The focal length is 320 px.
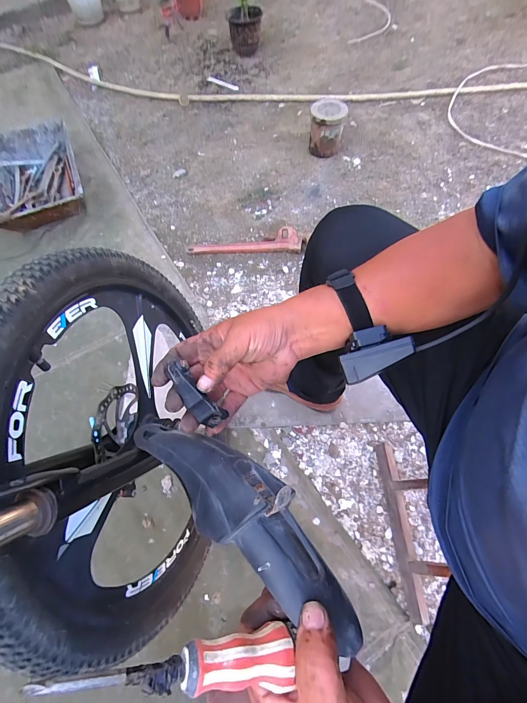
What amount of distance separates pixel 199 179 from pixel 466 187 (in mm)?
902

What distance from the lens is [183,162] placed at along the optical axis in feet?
3.998

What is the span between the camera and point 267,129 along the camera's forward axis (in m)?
1.265

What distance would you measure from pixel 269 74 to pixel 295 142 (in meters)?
0.518

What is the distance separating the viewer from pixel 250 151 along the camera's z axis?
3.989ft

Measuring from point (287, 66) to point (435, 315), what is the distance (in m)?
1.600

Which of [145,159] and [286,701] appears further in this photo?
[145,159]

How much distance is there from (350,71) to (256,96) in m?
0.391

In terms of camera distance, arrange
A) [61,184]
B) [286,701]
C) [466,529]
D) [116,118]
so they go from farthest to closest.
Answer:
[116,118]
[61,184]
[466,529]
[286,701]

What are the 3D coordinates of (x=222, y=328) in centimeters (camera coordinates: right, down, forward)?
(-4.1, -2.3, 32.0)

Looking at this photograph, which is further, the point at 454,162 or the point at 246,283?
the point at 454,162

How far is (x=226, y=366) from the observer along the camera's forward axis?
29.0 cm

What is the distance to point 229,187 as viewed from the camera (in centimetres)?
117.2

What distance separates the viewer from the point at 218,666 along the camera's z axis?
178 millimetres

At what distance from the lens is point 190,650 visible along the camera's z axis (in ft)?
0.588

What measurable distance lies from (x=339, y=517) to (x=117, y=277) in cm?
63.1

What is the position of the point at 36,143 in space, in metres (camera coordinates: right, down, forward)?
(-0.833, -0.758, 1.168)

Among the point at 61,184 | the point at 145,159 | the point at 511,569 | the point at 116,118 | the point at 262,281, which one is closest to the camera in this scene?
the point at 511,569

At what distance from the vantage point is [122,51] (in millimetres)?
1624

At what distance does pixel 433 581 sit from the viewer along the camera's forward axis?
2.062 ft

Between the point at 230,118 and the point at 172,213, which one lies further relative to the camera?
the point at 230,118

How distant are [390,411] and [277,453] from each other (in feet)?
0.945

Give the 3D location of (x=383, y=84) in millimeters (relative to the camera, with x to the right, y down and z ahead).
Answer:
(474, -1062, 1330)
